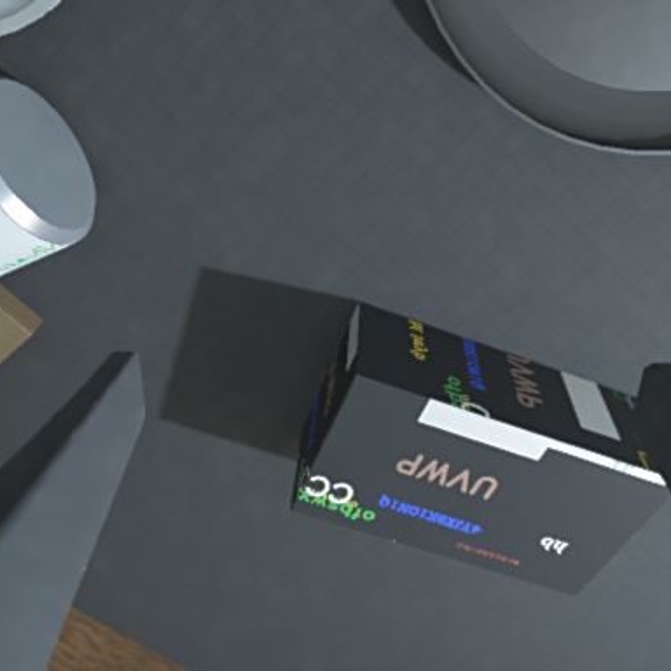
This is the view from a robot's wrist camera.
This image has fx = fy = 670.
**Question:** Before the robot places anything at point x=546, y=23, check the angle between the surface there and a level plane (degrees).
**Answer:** 0

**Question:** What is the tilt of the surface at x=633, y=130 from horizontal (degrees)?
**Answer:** 35

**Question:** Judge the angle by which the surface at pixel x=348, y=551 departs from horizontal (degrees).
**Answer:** 0

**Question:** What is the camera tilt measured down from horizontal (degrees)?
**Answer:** 57

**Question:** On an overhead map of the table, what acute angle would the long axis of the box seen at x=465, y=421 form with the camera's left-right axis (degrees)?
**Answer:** 20

